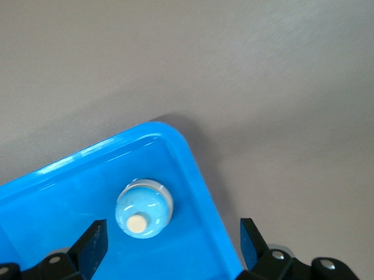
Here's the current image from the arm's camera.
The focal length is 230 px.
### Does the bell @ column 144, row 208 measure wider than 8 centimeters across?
no

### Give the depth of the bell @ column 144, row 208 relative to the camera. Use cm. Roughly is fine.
About 23 centimeters.

